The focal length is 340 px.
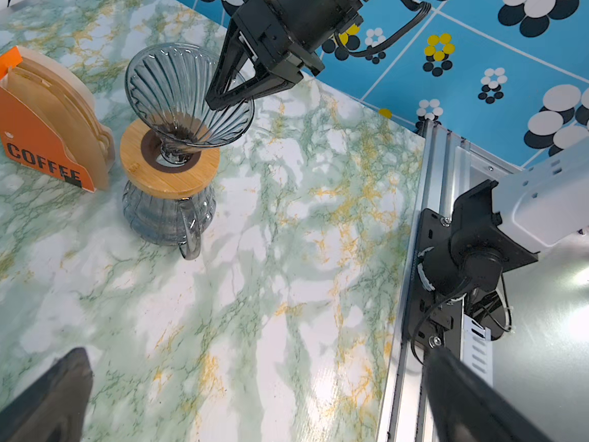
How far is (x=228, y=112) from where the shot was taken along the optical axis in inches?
12.61

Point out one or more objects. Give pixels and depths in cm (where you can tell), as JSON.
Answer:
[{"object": "wooden ring", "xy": [170, 173]}, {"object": "coffee filters", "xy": [57, 106], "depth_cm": 33.5}, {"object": "glass carafe", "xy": [163, 218]}]

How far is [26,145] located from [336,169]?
417 mm

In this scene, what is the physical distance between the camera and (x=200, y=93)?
318 mm

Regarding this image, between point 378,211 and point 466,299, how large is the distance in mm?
152

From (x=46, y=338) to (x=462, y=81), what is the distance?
0.699 m

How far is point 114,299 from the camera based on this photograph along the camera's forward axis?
35.4 centimetres

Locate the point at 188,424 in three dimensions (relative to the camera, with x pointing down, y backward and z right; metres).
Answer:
(0.172, -0.336, -0.099)

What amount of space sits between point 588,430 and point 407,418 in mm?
237

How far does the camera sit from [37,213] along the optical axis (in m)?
0.359

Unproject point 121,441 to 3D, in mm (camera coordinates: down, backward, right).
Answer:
(176, -312, -152)

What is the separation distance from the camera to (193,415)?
1.117 ft

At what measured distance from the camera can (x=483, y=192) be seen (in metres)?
0.409

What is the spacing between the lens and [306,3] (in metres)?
0.243

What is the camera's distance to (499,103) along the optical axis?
63.2 cm

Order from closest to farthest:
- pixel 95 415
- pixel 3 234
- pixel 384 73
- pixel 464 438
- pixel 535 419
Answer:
1. pixel 464 438
2. pixel 95 415
3. pixel 3 234
4. pixel 535 419
5. pixel 384 73

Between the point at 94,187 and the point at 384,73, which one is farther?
the point at 384,73

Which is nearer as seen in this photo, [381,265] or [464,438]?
[464,438]
